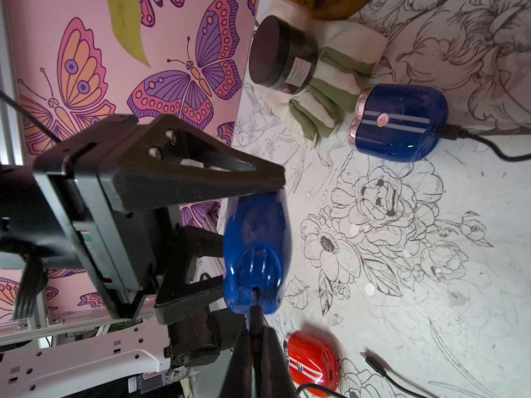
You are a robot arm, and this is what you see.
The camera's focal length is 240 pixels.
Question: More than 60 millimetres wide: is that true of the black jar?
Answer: Yes

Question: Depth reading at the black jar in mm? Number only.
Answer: 270

